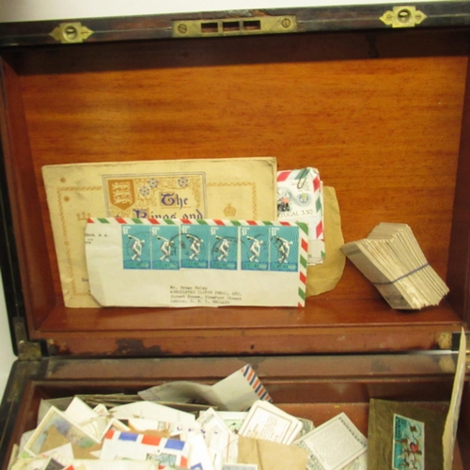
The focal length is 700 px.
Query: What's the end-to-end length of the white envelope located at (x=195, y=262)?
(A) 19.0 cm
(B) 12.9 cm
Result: (A)
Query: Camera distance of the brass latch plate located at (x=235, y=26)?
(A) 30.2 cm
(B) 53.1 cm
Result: (B)
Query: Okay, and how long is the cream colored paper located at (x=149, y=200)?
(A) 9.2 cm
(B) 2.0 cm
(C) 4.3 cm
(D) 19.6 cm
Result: (D)
